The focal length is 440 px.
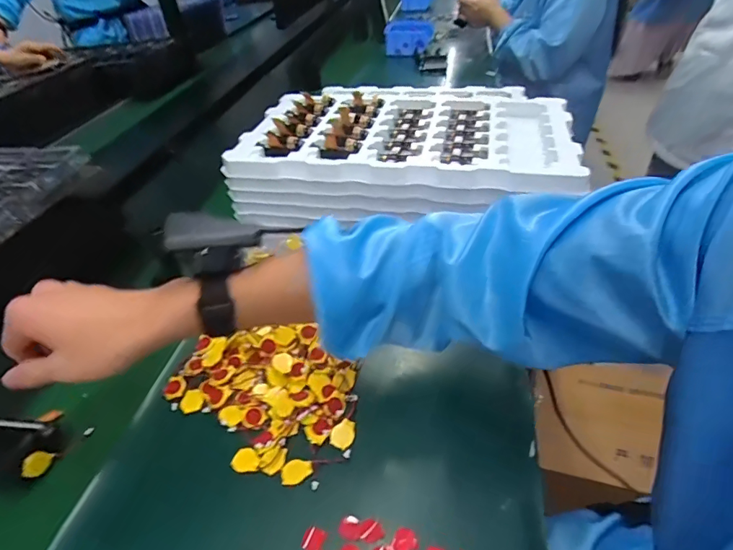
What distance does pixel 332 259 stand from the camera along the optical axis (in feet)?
1.07

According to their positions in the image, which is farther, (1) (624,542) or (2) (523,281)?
(1) (624,542)

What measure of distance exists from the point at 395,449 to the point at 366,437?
0.03m

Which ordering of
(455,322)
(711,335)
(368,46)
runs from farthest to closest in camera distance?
(368,46), (455,322), (711,335)

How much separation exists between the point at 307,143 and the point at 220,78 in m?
1.50

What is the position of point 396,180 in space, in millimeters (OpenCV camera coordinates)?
(34, -108, 504)

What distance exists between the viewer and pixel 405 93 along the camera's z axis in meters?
0.93

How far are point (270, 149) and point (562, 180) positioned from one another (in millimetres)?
359

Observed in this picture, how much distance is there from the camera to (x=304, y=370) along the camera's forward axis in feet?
1.39

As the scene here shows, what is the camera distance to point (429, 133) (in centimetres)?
57.3

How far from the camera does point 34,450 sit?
375 millimetres

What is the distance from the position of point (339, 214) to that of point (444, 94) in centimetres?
50.0

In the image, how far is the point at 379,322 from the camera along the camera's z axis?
0.36 metres

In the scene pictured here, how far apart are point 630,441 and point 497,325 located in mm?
750

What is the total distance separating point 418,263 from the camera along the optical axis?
33.4 centimetres

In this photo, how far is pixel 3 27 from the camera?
137.1 centimetres

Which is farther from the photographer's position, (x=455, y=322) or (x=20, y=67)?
(x=20, y=67)

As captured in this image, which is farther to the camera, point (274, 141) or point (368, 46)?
point (368, 46)

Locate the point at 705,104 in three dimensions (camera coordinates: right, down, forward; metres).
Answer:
(0.583, -0.293, 0.759)

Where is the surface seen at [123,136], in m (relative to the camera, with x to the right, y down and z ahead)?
(-0.634, -0.361, 1.153)

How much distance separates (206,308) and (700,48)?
0.92 m

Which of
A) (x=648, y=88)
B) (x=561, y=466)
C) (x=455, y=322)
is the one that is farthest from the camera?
(x=648, y=88)

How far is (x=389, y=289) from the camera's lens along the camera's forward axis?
0.34 metres
